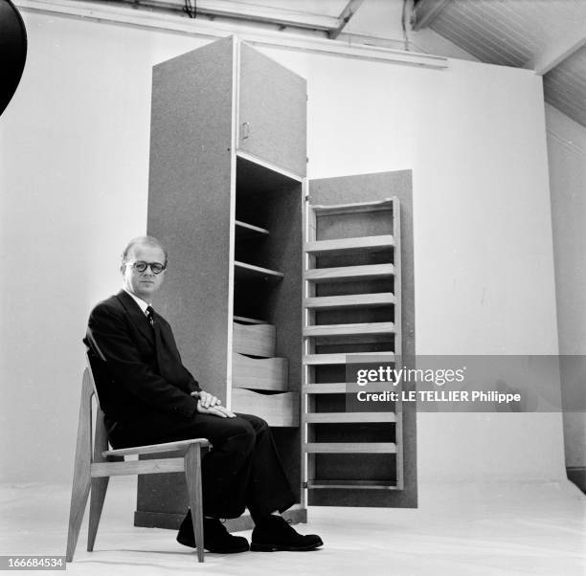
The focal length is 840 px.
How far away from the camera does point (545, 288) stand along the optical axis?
6531mm

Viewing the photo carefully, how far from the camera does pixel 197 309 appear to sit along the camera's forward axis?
3514mm

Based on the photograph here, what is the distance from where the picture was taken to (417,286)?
6277 millimetres

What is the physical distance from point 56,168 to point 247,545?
3631 mm

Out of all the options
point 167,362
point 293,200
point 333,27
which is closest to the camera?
point 167,362

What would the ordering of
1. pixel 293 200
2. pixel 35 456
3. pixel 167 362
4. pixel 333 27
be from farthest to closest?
pixel 333 27 > pixel 35 456 > pixel 293 200 > pixel 167 362

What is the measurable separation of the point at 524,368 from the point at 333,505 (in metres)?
2.93

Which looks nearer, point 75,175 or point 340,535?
point 340,535

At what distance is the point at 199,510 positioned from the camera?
2.60 metres

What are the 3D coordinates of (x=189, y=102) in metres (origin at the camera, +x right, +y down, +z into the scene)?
(-0.46, -0.82, 3.73)

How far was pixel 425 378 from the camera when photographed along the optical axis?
646cm

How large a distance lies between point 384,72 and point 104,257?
8.62 ft

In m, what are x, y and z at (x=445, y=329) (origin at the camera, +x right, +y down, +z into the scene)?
(1.14, 0.31, 6.28)

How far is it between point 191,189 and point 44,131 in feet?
8.12

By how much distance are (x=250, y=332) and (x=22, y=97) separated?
9.52 ft

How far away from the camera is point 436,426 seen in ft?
20.3

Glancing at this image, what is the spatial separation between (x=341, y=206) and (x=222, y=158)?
774mm

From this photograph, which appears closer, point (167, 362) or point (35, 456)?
point (167, 362)

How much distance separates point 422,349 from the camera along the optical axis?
244 inches

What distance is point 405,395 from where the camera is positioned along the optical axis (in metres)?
3.93

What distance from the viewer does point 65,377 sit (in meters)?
5.49

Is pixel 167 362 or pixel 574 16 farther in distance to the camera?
pixel 574 16

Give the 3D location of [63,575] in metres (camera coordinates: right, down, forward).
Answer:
(-0.63, 0.79, 2.31)
